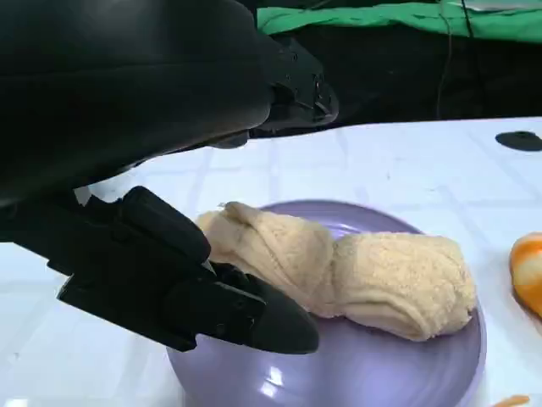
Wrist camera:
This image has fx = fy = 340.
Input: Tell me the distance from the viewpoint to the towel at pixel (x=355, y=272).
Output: 0.192 m
